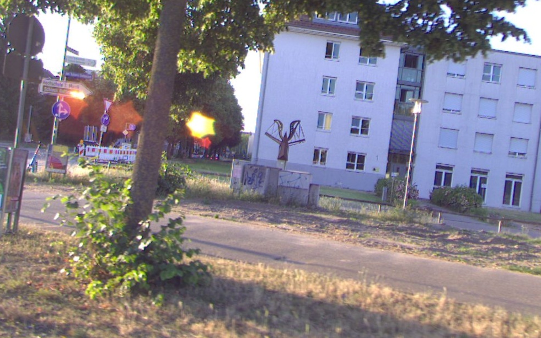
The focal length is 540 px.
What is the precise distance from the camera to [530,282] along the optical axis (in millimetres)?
9053

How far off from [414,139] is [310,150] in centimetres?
851

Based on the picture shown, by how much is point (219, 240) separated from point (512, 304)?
5219 mm

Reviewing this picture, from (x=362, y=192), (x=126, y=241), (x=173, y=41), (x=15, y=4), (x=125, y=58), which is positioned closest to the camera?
(x=126, y=241)

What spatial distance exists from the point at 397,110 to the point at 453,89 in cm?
465

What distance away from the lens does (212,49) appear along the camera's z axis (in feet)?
27.8

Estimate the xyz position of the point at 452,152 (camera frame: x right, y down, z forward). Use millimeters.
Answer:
(14495, -1261, 42633)

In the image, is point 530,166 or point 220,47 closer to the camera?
point 220,47

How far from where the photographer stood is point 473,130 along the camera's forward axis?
42598 millimetres

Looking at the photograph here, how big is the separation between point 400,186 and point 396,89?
39.5 ft

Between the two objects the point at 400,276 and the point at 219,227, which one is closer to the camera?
the point at 400,276

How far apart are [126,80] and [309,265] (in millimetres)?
9344

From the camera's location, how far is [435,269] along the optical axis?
31.0 feet

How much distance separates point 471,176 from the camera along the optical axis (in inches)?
1686

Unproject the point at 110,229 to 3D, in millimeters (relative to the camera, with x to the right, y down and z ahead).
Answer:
(-1690, 618, 5838)

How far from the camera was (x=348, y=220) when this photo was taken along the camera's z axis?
57.3 feet

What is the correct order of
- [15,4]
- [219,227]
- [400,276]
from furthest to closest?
[219,227] → [400,276] → [15,4]

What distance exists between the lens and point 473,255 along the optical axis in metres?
12.0

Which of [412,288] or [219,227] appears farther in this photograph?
[219,227]

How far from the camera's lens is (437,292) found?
7481 mm

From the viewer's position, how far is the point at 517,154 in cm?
4277

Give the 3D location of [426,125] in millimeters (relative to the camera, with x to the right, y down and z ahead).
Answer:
(12421, -3265, 42587)

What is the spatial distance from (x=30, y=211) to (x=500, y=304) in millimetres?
9143
